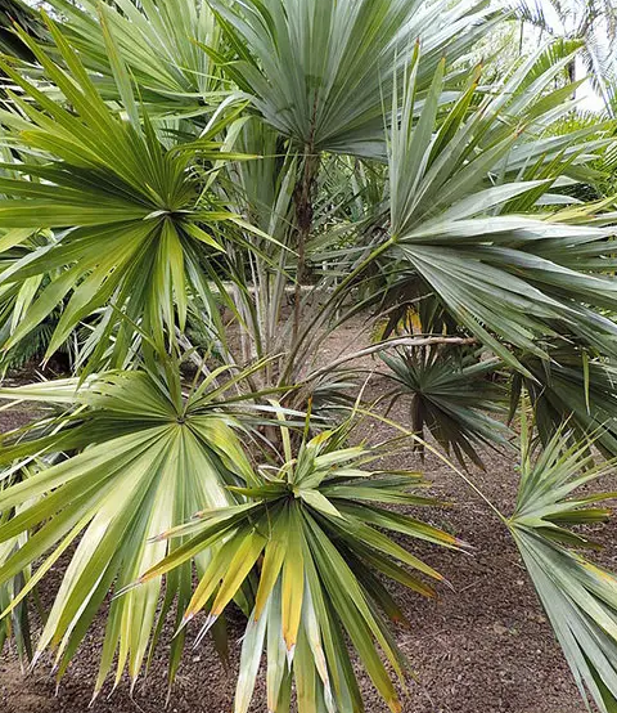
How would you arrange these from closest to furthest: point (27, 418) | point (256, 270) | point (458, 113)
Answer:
1. point (458, 113)
2. point (256, 270)
3. point (27, 418)

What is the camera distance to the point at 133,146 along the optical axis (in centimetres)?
132

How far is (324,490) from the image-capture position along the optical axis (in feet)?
4.60

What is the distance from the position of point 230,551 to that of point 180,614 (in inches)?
14.1

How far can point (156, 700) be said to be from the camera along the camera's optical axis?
1846 millimetres

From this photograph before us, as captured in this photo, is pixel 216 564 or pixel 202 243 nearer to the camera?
pixel 216 564

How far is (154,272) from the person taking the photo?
1442mm

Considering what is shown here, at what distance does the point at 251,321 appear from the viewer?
2.09 m

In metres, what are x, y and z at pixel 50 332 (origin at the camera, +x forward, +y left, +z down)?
(4.43, 1.75, -0.16)

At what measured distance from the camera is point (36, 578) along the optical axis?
122 cm

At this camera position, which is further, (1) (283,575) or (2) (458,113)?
(2) (458,113)

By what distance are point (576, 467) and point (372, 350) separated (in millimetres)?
580

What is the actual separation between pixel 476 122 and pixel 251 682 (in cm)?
120

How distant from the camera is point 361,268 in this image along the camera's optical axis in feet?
5.60

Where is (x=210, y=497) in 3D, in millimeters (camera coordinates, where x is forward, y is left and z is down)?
(1355, 202, 289)

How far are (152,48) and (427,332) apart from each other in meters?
1.24

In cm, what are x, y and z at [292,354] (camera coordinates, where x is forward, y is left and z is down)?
(194, 5, -1)

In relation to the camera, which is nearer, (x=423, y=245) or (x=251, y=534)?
(x=251, y=534)

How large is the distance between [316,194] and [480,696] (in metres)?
1.63

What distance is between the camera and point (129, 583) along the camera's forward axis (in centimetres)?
125

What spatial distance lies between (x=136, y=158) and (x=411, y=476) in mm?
913

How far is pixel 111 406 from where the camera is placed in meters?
1.48

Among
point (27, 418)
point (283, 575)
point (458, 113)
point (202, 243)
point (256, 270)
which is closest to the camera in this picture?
point (283, 575)
